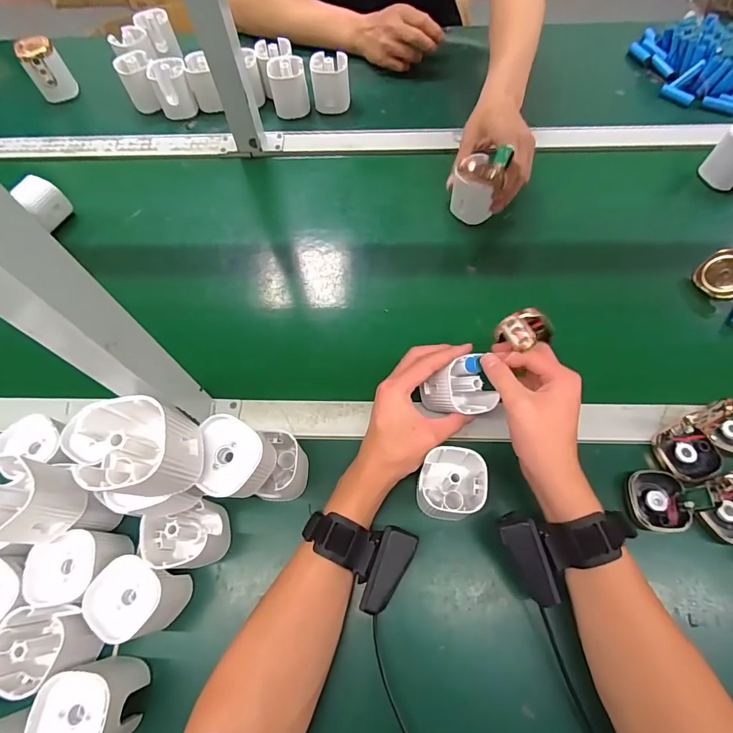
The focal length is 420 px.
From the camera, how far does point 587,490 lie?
0.338m

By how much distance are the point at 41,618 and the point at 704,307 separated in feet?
2.491

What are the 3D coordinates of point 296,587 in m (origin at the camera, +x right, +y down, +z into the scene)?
(-0.056, 0.177, 0.336)

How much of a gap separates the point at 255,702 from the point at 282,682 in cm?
2.2

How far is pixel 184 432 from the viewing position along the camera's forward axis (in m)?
0.279

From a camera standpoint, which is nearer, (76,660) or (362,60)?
(76,660)

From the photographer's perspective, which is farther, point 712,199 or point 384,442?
point 712,199

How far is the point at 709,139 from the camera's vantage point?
0.573 meters

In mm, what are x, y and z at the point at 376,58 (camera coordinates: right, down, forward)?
(16, -517, 703)

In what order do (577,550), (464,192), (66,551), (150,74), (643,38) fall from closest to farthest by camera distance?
(577,550) → (66,551) → (464,192) → (150,74) → (643,38)

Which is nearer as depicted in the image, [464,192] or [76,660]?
[76,660]

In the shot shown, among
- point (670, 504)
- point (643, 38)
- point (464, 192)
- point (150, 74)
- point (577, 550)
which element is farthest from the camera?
point (643, 38)

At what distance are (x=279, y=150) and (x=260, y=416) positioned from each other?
43.3cm

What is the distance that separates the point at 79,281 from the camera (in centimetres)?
25.3

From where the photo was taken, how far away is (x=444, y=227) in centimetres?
57.1

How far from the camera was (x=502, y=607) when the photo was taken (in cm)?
37.3

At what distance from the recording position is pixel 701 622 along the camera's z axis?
0.362m

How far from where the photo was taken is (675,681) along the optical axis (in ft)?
0.937

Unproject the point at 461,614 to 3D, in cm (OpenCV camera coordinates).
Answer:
(8.4, 21.8, 36.8)

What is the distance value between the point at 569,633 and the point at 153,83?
86.4 centimetres

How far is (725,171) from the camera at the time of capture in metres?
0.565

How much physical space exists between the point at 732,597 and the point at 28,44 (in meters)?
1.151

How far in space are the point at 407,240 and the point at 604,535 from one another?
1.335ft
